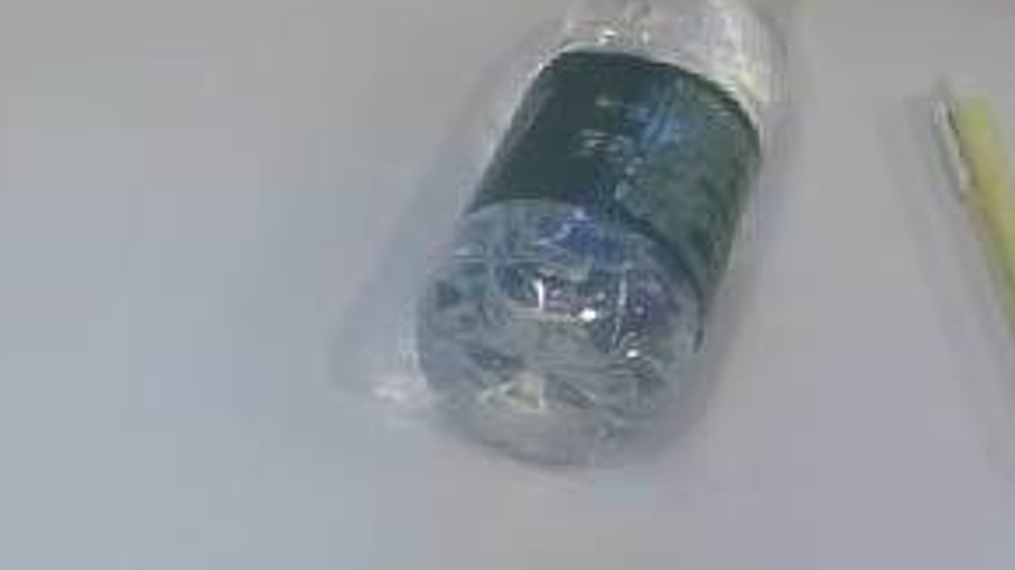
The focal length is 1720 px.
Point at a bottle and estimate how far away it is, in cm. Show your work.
Pixel: (568, 302)
Edges: (513, 126), (743, 211)
Size in pixels = √((743 - 513)² + (211 - 126)²) = 245 px
Physical size ≈ 5.6 cm
Depth = focal length · physical size / size in pixels = 1720 · 5.6 / 245 = 39.3 cm
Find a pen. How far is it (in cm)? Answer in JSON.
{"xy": [971, 127], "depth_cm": 44.9}
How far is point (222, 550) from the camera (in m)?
0.389
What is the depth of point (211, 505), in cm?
39.7
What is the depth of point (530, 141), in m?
0.394
